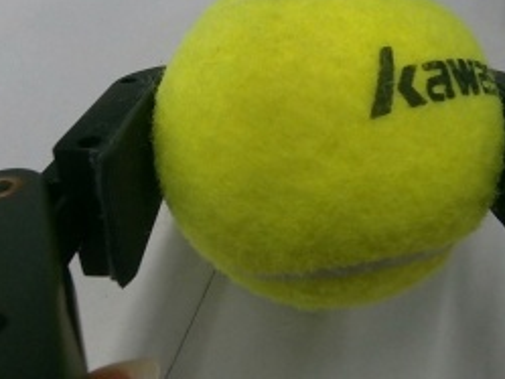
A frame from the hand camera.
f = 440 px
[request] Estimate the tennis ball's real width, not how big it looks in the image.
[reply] Maybe 0.059m.
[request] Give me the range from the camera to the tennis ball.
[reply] Around 0.067m.
